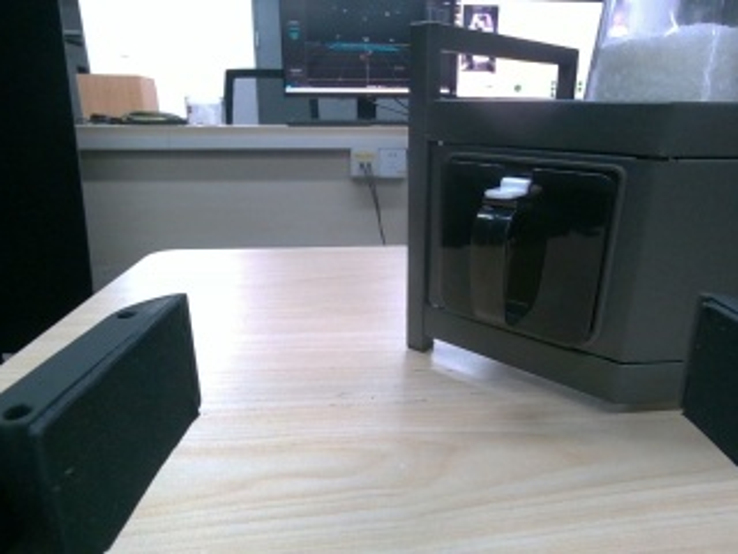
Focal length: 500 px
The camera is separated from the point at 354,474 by 16.1cm.
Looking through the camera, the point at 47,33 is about 114.7cm away.
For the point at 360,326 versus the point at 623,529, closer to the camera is the point at 623,529.
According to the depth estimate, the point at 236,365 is 23.5cm from the camera.
